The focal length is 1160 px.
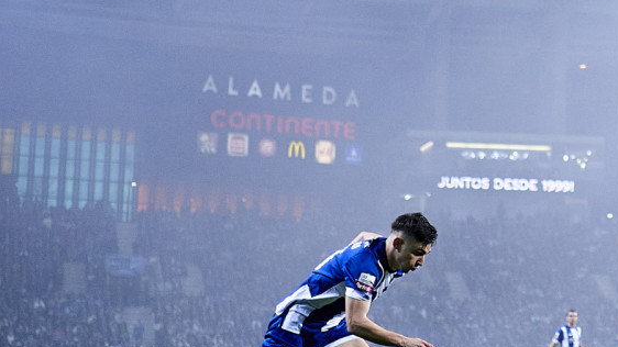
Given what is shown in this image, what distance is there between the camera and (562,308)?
4562cm

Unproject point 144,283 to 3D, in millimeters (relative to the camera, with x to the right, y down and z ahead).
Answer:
(-6176, 4185, 45359)

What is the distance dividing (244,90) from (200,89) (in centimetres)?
200

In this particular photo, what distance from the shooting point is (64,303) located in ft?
139

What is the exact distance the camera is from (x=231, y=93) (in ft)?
177

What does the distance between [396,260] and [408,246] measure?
174 millimetres

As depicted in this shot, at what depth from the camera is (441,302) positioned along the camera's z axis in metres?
45.4

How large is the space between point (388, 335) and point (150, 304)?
3723cm

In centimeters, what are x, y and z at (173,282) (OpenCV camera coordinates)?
(-518, 422, 4599)

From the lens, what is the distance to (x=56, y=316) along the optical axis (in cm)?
4108

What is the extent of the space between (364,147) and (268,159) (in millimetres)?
4496

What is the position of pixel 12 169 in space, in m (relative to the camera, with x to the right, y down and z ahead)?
(-12.58, -0.20, 51.63)

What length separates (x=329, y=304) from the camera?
8.98m

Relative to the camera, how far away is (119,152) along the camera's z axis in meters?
52.8

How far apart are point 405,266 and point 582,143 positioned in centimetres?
4598

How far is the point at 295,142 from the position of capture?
5409cm

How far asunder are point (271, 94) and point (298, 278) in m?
11.0

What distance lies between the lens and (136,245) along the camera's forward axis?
48.0 metres
